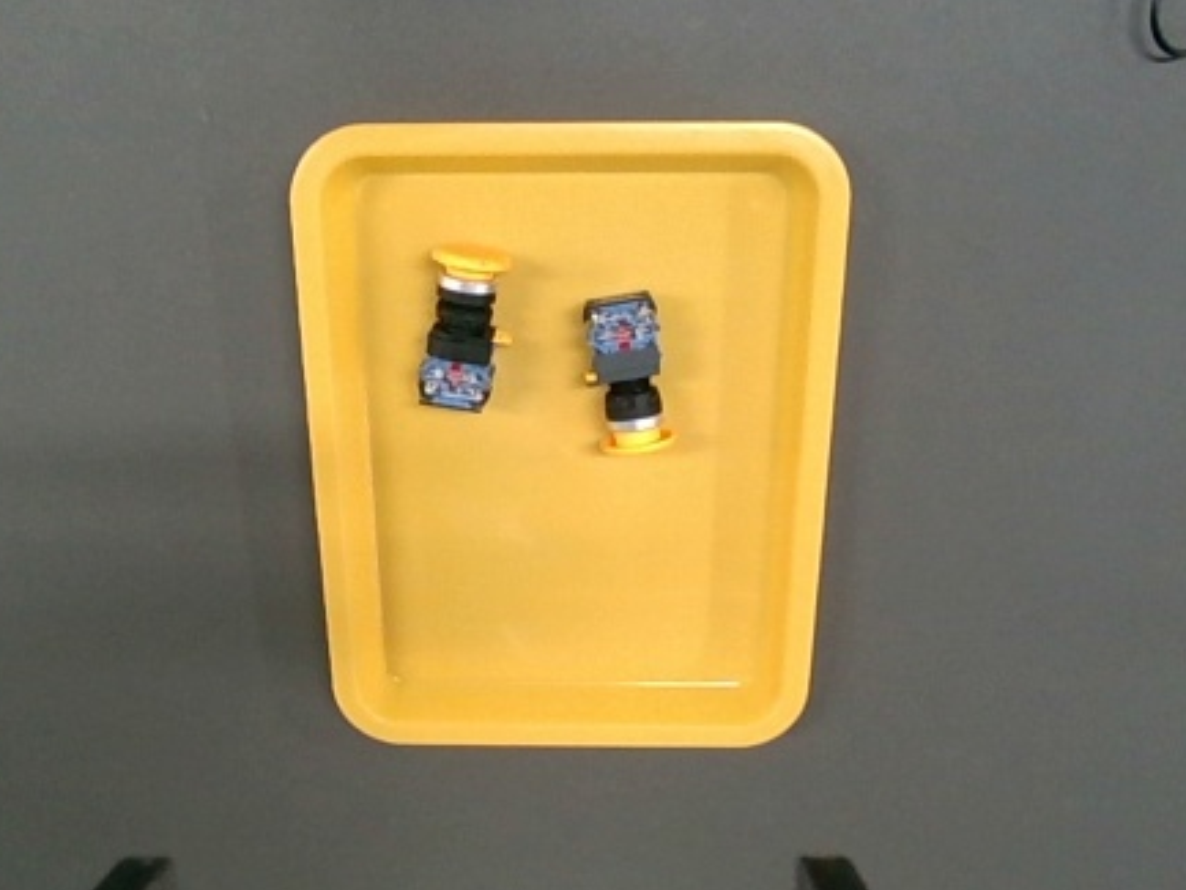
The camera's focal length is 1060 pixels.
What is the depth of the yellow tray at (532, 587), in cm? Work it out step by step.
Physical size ≈ 33.4 cm
Edge pixels: (569, 124), (569, 743)
Apparent size = 743 − 124 = 619 px
Distance from the camera = focal length × physical size ÷ apparent size = 1060 × 33.4 ÷ 619 = 57.2 cm
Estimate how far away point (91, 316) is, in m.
0.56
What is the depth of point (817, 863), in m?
0.15
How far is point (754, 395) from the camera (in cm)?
56.0
